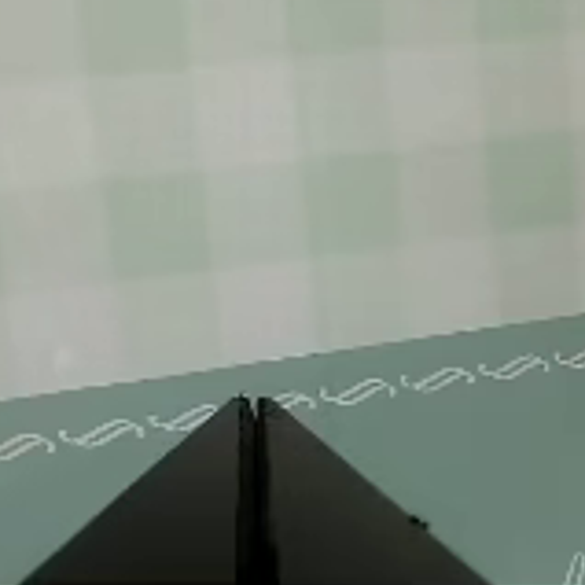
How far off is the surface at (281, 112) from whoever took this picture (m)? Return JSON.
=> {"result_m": 0.342}
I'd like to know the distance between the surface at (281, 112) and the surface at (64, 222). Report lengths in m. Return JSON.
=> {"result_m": 0.093}
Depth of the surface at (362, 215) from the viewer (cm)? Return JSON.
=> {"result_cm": 35.4}
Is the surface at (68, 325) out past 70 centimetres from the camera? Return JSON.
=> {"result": false}
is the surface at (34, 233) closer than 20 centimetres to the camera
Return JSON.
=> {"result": false}
